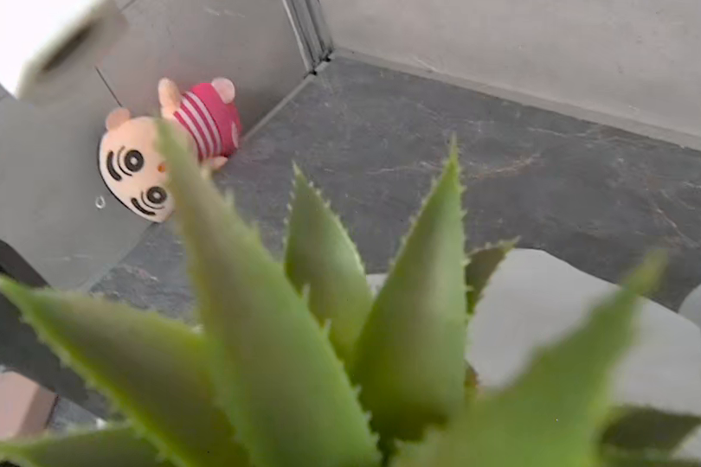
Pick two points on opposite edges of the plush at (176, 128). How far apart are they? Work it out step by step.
True size: about 18.7 cm
Edge pixels: (112, 191), (229, 79)
Size in pixels = sqrt((229 - 112)^2 + (191 - 79)^2) = 162 px
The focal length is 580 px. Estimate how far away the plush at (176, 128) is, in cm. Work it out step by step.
Depth = focal length * true size / size in pixels = 580 * 18.7 / 162 = 67.0 cm
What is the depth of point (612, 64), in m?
0.549
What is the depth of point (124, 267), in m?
0.653
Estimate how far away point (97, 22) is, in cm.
13.1
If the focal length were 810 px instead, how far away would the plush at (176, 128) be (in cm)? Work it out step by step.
Depth = focal length * true size / size in pixels = 810 * 18.7 / 162 = 93.5 cm
